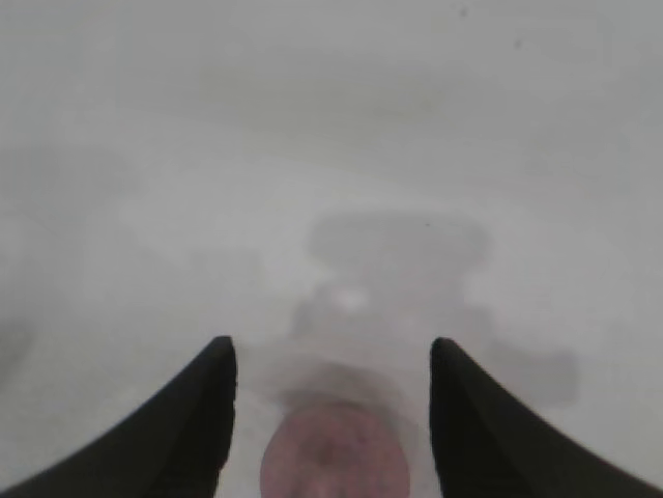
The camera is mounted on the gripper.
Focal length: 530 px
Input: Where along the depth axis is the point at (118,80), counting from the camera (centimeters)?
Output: 28.0 cm
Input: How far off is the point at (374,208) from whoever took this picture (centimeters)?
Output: 25.2 cm
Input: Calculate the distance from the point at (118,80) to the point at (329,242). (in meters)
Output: 0.141 m
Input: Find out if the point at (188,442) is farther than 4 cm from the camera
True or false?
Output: true
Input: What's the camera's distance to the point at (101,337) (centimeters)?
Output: 26.3 cm
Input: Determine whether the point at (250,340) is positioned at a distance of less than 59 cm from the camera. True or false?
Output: true
